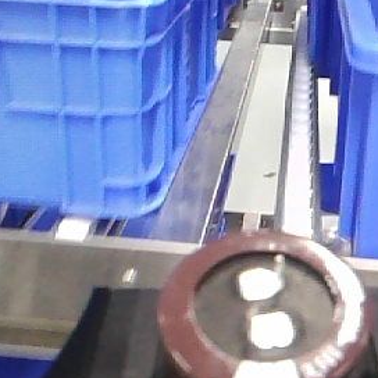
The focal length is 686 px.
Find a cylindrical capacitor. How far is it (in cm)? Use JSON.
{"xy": [263, 320], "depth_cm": 9.2}
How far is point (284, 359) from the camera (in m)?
0.09
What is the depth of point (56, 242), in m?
0.45
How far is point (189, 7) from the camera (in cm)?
57.2
